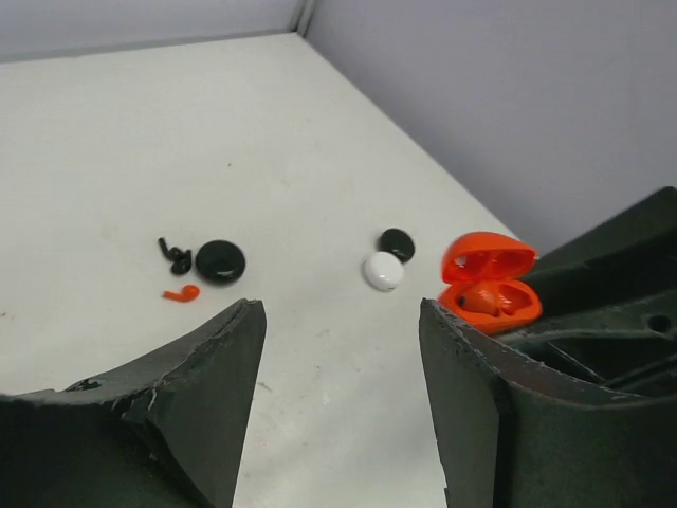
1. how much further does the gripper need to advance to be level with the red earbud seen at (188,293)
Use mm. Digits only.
140
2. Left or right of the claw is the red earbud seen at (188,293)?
left
